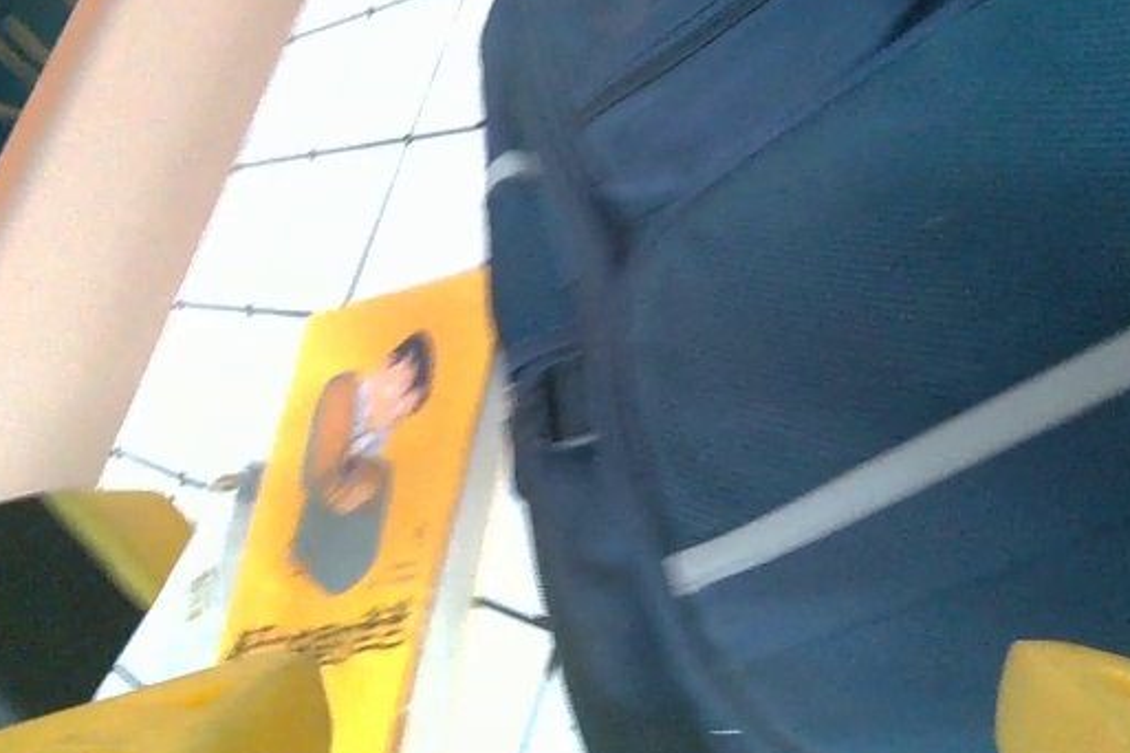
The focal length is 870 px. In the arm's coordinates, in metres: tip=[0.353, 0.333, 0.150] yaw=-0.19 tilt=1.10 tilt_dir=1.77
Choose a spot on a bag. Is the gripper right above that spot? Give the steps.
Bag: at (996, 276)
Going straight down, the gripper lands at: (939, 747)
Gap right in the picture ≈ 0.029 m
Gap up in the picture ≈ 0.082 m
Picture right, in the arm's axes = (cos(yaw), sin(yaw)) = (cos(-0.19), sin(-0.19)) = (0.982, -0.189)
Picture up, in the arm's axes = (-sin(yaw), cos(yaw)) = (0.189, 0.982)
Move = gap right × picture right + gap up × picture up = 0.029 × (0.982, -0.189) + 0.082 × (0.189, 0.982) = (0.044, 0.075) m
Target = tip + move = (0.353, 0.333) + (0.044, 0.075) = (0.397, 0.408) m
Length of the move = √(0.044² + 0.075²) = 0.087 m
Lined up (within 0.02 m)? 0.087 ≥ 0.02, so no
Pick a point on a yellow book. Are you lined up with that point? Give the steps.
Yellow book: at (360, 564)
Going straight down, the gripper lands at: (939, 747)
Gap right in the picture ≈ -0.220 m
Gap up in the picture ≈ 0.080 m
Picture right, in the arm's axes = (cos(yaw), sin(yaw)) = (cos(-0.19), sin(-0.19)) = (0.982, -0.189)
Picture up, in the arm's axes = (-sin(yaw), cos(yaw)) = (0.189, 0.982)
Move = gap right × picture right + gap up × picture up = -0.220 × (0.982, -0.189) + 0.080 × (0.189, 0.982) = (-0.201, 0.120) m
Target = tip + move = (0.353, 0.333) + (-0.201, 0.120) = (0.152, 0.453) m
Length of the move = √((-0.201)² + 0.120²) = 0.234 m
Lined up (within 0.02 m)? 0.234 ≥ 0.02, so no
